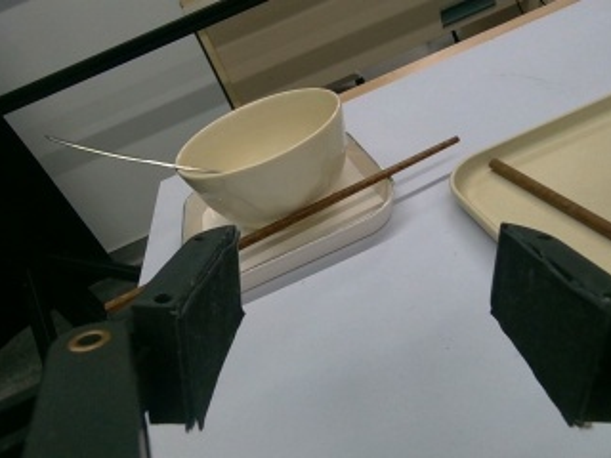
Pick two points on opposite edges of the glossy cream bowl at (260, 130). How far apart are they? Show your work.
Physical size ~ 10.3 cm
Edges: (196, 194), (341, 122)
Size in the image = sqrt((341 - 196)**2 + (194 - 122)**2) = 162 px
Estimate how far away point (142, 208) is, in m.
1.524
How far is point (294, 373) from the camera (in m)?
0.202
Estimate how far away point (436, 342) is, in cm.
18.9
